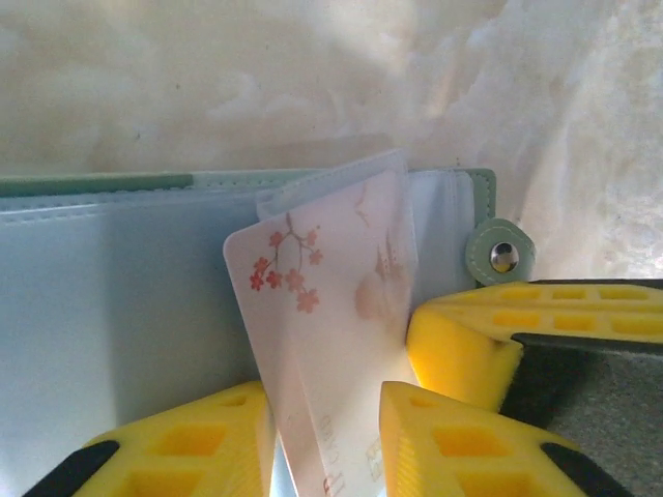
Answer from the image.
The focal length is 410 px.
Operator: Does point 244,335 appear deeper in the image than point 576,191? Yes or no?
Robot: No
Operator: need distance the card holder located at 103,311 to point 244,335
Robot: 2.9 cm
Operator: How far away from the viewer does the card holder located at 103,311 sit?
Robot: 7.3 cm
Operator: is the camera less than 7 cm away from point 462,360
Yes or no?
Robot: No
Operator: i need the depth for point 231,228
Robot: 8.4 cm
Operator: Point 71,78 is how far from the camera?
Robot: 6.8 cm
